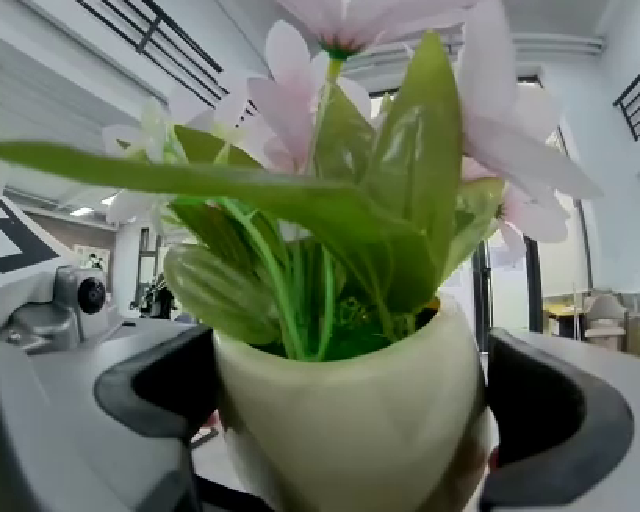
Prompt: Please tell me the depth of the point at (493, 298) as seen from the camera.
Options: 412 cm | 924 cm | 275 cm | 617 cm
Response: 275 cm

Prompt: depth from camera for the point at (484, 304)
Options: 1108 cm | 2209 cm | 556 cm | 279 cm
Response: 279 cm

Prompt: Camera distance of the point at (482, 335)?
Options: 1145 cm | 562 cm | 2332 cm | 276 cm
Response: 276 cm

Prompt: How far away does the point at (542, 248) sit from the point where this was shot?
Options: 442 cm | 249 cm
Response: 249 cm

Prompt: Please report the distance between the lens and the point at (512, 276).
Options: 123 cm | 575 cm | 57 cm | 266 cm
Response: 266 cm

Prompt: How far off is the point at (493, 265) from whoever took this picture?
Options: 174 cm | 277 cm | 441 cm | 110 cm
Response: 277 cm

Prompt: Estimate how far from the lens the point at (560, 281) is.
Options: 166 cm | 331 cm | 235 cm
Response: 235 cm

